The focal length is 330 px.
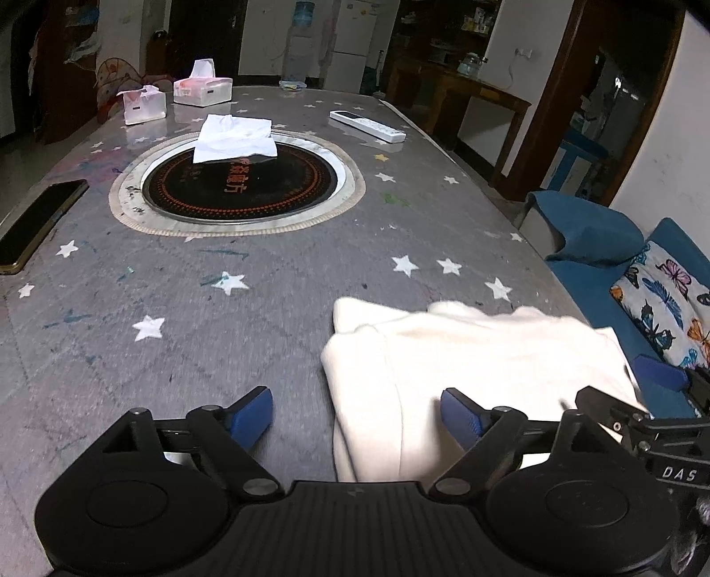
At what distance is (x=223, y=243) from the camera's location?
0.814 ft

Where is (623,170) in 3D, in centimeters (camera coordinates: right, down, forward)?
(142.4, -75.6, 120.4)

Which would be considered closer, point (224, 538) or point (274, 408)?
point (224, 538)

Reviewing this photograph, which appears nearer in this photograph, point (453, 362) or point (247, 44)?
point (453, 362)

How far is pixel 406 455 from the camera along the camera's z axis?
0.14 meters

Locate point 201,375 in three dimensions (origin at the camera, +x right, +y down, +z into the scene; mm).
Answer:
(-88, 36, 169)

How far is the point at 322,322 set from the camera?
0.702ft

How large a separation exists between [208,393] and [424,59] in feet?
14.61

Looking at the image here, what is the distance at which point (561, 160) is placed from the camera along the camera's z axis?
215.7 cm

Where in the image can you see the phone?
(37, 222)

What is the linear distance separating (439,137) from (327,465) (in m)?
3.29

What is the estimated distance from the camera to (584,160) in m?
2.22

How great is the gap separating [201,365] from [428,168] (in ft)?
1.36

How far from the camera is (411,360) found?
17.1 centimetres

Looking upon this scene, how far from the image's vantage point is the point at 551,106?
157.7 centimetres

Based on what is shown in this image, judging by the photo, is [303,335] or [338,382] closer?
[338,382]

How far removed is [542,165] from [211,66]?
7.554 ft

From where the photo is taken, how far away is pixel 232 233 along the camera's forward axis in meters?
0.26
